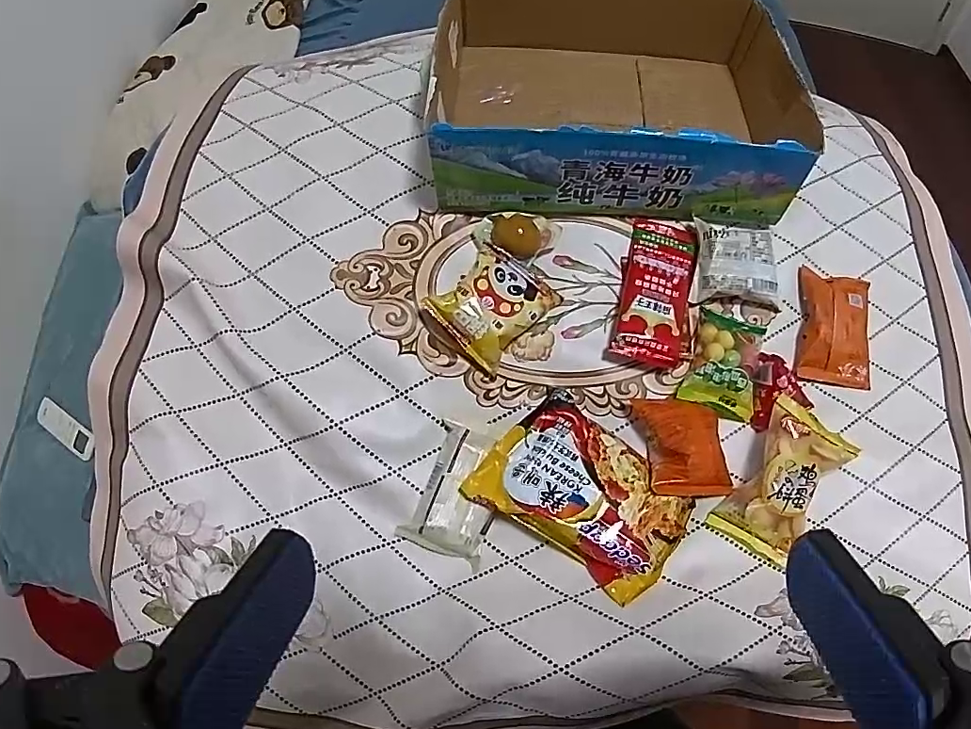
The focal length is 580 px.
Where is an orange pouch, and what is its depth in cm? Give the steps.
Position in the image: (680, 445)
Endpoints: (670, 397), (692, 499)
Apparent span = sqrt((692 - 670)^2 + (499 - 397)^2) = 104 px
Actual span ≈ 8.3 cm
Depth = focal length * actual span / apparent span = 580 * 8.3 / 104 = 46.3 cm
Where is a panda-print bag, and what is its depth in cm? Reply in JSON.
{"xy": [492, 304], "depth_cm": 47.0}
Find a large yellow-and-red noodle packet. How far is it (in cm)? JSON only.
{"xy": [591, 497], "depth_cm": 42.7}
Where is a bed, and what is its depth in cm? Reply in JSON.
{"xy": [243, 252], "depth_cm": 45.0}
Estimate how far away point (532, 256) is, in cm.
48.4
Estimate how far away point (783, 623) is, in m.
0.372
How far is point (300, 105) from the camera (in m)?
0.505
